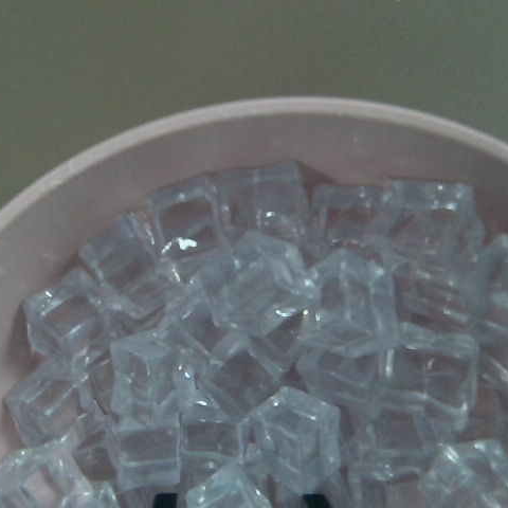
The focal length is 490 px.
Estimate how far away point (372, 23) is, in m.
0.20
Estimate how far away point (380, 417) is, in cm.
15.1
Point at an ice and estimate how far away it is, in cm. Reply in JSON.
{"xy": [295, 428], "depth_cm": 15.5}
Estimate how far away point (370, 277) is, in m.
0.14
